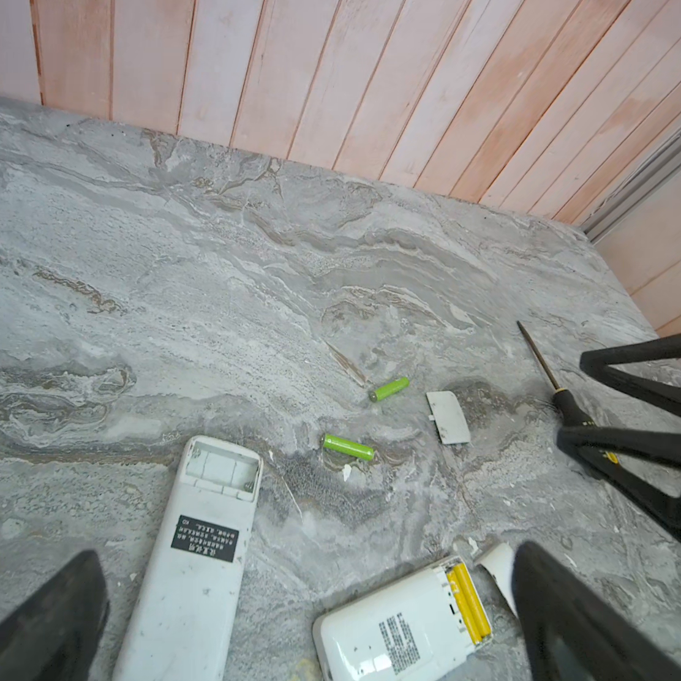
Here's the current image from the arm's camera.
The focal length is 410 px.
1. Would a rule saying the gripper must be to the left of the long white remote control, in the camera's view, be satisfied?
no
2. If the long white remote control is going to bump into the shorter white remote by moving sideways, it has to move which way in the picture, right or left?
right
